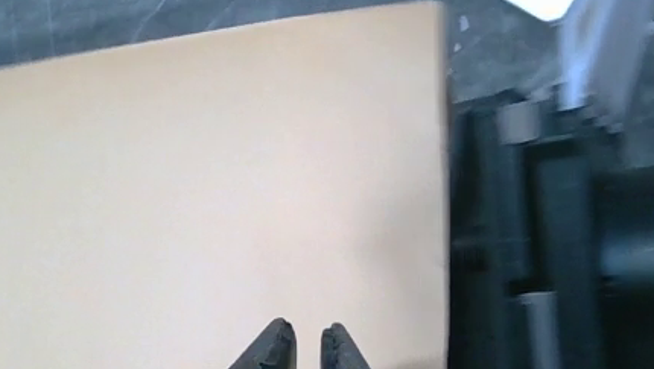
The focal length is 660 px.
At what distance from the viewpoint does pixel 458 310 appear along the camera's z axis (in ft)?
0.61

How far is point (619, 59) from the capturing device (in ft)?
0.57

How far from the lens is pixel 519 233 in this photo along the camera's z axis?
159 mm

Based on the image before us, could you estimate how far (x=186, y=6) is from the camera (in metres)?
0.34

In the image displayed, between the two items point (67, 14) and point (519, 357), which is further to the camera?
point (67, 14)

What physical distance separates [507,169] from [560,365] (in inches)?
1.93

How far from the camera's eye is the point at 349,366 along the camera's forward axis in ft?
0.34

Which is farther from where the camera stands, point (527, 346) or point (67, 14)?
point (67, 14)

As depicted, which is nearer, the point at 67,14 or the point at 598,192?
the point at 598,192

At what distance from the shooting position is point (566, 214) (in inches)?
6.00

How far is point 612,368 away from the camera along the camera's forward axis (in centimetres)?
15.7

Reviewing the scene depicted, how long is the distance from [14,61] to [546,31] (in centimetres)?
27.3

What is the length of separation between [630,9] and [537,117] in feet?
0.15

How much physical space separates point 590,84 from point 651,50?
0.14 metres

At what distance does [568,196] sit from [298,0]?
0.671 ft

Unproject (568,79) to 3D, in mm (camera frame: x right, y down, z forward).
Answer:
(59, -26, 164)

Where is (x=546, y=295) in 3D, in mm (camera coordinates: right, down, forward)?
(53, 27, 155)

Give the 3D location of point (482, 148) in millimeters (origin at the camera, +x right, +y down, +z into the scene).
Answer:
(40, -9, 169)

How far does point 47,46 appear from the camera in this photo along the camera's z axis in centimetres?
35.7

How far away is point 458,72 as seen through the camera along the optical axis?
11.82 inches

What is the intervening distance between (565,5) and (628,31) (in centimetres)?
1.9
